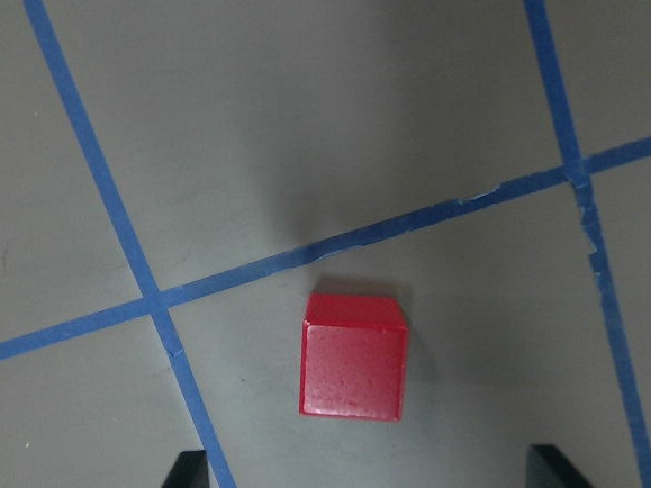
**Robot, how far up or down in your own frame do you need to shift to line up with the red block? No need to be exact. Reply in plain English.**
Just 2 cm up.

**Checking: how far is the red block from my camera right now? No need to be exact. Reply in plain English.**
Depth: 24 cm.

